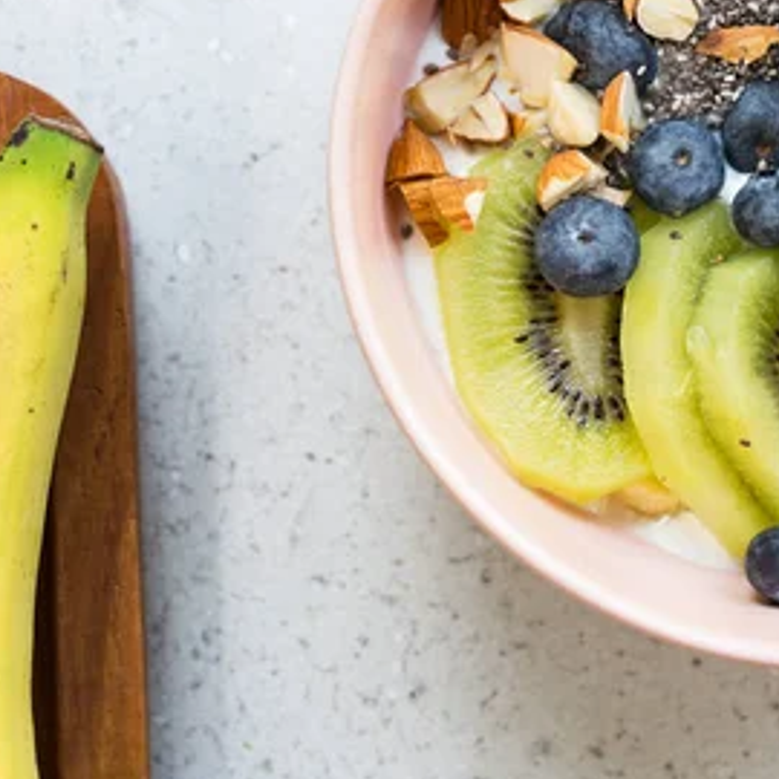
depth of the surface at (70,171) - 47.3cm
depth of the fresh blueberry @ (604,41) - 47.1cm
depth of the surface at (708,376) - 46.0cm
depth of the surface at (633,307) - 46.7cm
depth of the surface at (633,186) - 47.0cm
